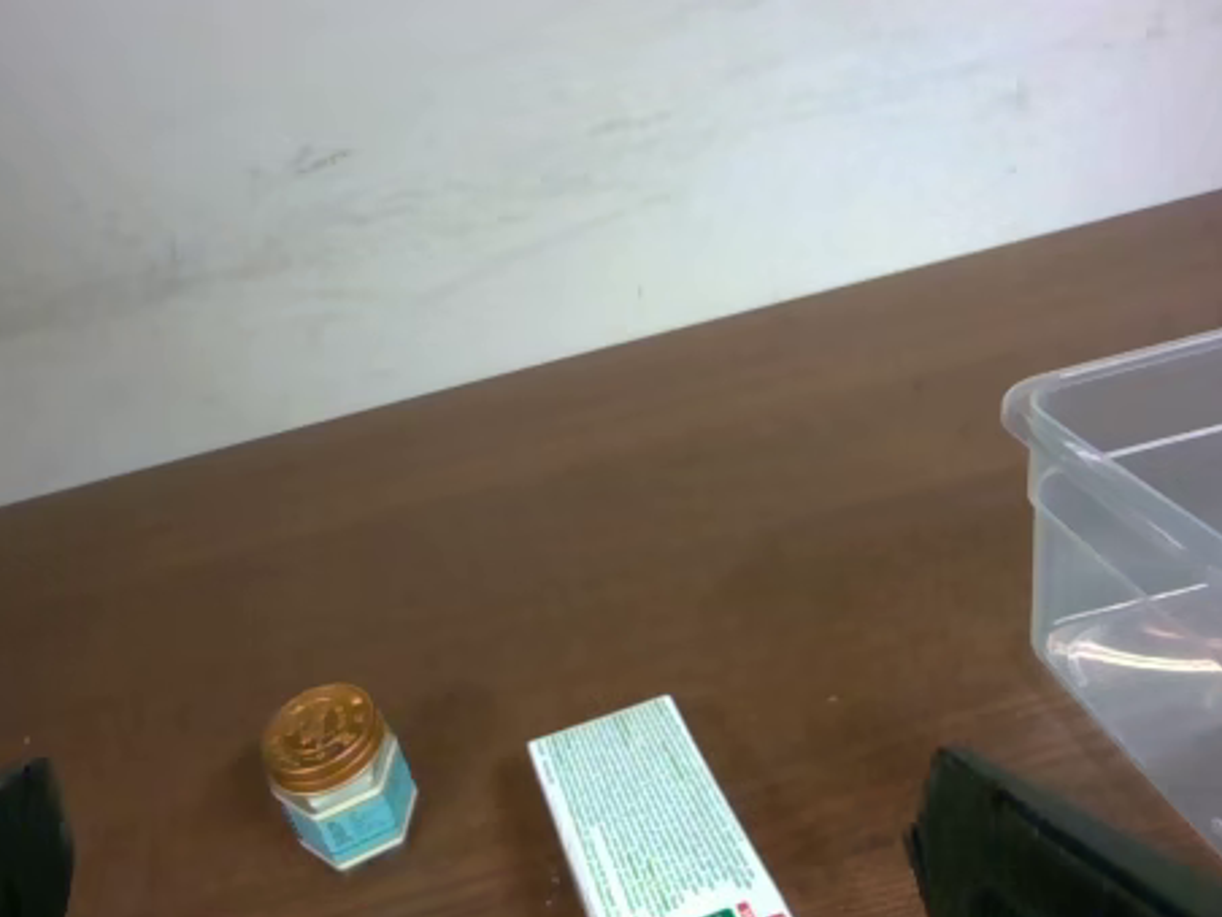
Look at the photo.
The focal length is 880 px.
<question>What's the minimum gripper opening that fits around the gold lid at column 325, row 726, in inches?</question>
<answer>It measures about 1.5 in.</answer>
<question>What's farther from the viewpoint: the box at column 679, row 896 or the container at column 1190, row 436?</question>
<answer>Probably the container.</answer>
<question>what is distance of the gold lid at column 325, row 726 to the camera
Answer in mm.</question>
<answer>Maybe 287 mm.</answer>
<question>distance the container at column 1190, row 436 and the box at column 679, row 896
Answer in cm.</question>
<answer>My estimate is 22.3 cm.</answer>
